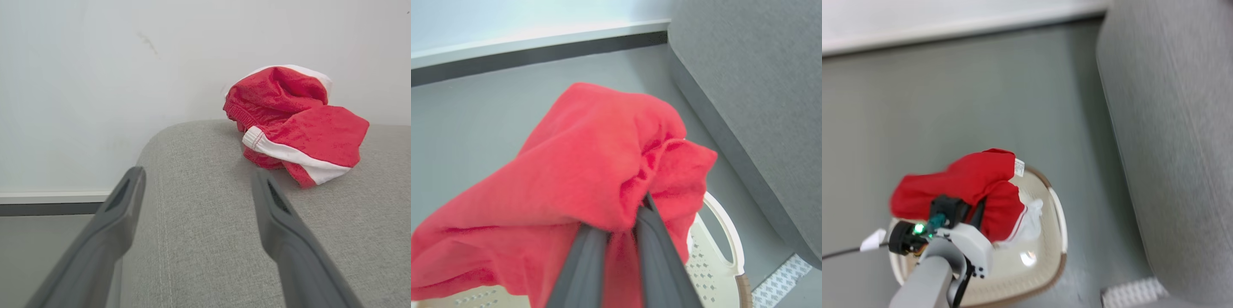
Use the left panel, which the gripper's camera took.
please estimate depth for the pale wall located at column 14, row 48
A rough figure will do. Reply in plain English.
Judging by eye, the pale wall located at column 14, row 48 is 46 centimeters from the camera.
please estimate depth for the point at column 115, row 137
A rough figure will do. Reply in plain English.
Judging by eye, the point at column 115, row 137 is 59 centimeters from the camera.
please estimate depth for the point at column 349, row 120
A rough figure will do. Reply in plain English.
Judging by eye, the point at column 349, row 120 is 29 centimeters from the camera.
please estimate depth for the point at column 380, row 265
A rough figure will do. Reply in plain English.
Judging by eye, the point at column 380, row 265 is 21 centimeters from the camera.
